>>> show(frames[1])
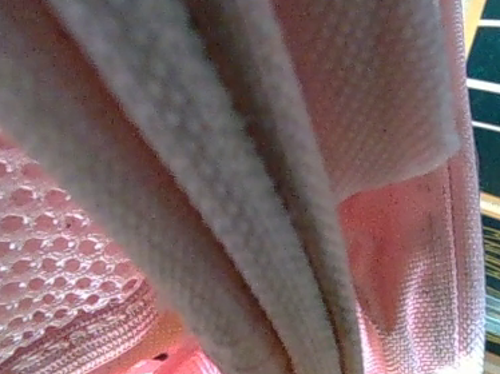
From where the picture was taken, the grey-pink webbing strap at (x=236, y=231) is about three inches away.
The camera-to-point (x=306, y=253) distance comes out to three inches.
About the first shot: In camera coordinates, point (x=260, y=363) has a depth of three inches.
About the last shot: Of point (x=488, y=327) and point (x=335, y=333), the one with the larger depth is point (x=488, y=327).
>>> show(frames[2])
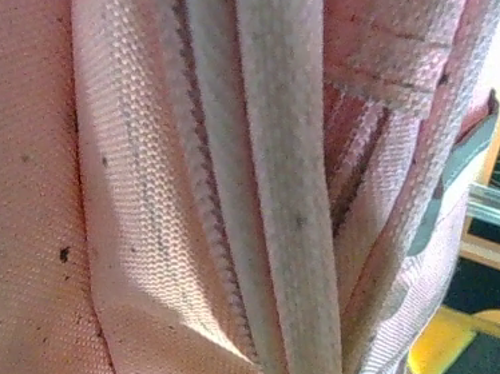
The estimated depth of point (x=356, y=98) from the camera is three inches.
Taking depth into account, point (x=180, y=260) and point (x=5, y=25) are two inches apart.
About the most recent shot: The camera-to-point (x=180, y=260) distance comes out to three inches.
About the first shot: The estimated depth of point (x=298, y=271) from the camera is three inches.
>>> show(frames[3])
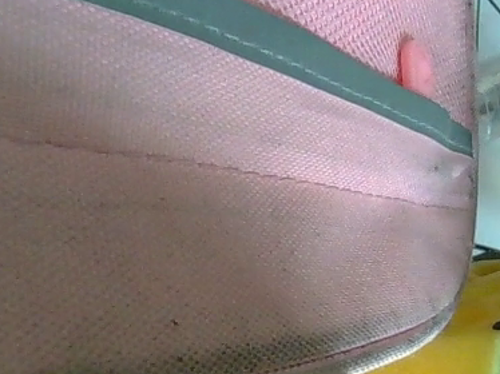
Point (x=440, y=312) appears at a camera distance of five inches.
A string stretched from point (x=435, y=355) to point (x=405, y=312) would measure one inch.
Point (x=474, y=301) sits six inches from the camera.
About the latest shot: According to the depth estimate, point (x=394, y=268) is five inches from the camera.
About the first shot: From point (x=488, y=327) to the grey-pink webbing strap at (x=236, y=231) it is thirty-four inches.
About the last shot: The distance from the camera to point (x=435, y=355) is five inches.
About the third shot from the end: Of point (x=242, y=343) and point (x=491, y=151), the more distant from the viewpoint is point (x=491, y=151).
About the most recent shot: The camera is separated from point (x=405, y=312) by four inches.
